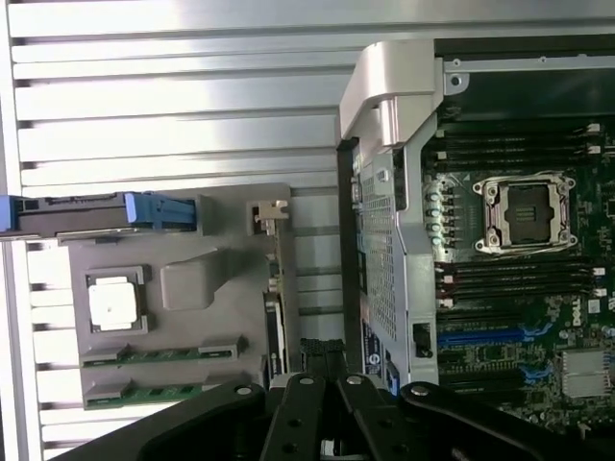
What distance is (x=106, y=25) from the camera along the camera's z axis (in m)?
0.367

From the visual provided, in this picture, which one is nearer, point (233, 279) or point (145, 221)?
point (145, 221)

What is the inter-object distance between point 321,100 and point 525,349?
0.318 metres

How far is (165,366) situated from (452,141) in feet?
1.155

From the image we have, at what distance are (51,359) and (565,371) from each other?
50.8 centimetres

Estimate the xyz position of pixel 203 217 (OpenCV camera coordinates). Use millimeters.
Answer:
(-92, -15, 336)

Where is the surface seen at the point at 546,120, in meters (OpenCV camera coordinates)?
(0.230, -0.110, 0.360)

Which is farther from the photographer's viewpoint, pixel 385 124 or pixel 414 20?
pixel 414 20

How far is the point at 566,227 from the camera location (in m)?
0.363

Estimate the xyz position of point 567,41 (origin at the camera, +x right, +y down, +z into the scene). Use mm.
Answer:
(147, -109, 211)

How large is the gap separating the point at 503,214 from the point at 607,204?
4.36 inches

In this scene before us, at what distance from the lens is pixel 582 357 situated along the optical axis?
14.38 inches

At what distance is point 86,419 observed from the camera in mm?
376

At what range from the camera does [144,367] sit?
369 mm

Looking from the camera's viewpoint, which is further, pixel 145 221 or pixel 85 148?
pixel 85 148

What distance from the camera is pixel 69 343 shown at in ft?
1.223

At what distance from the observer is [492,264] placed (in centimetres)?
36.4

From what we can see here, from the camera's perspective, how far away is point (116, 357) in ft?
1.129

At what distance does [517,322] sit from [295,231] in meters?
0.235

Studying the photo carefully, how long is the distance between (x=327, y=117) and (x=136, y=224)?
22.7cm

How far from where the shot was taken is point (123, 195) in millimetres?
219
